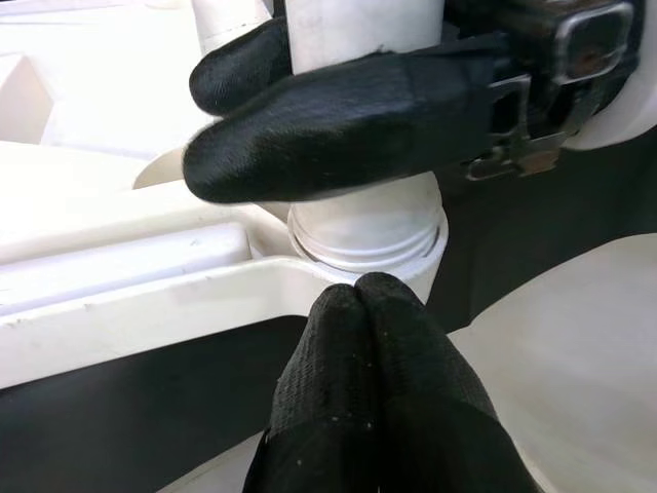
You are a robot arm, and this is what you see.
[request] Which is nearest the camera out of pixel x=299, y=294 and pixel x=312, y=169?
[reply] pixel x=312, y=169
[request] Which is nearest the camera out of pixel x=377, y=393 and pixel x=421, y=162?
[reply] pixel x=377, y=393
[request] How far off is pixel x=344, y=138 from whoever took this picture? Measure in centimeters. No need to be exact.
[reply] 8
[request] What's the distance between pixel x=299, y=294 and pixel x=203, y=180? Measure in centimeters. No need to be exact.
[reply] 7
